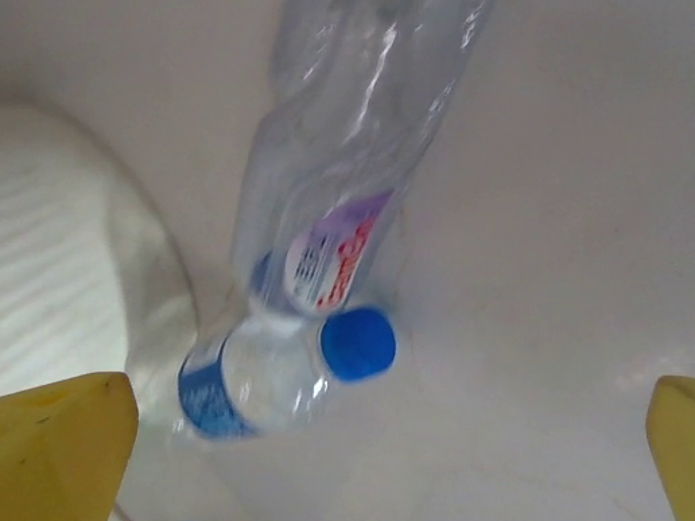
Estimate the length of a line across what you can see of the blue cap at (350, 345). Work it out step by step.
Actual span ≈ 3.1 cm
Endpoints: (323, 355), (392, 332)
Apparent span = sqrt((392 - 323)^2 + (355 - 332)^2) = 73 px
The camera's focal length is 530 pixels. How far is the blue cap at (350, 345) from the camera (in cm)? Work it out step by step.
Depth = focal length * actual span / apparent span = 530 * 3.1 / 73 = 22.5 cm
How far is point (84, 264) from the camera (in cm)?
26.7
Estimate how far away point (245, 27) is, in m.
0.216
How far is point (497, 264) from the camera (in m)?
0.203
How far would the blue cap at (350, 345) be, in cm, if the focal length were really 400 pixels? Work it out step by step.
Depth = focal length * actual span / apparent span = 400 * 3.1 / 73 = 17.0 cm
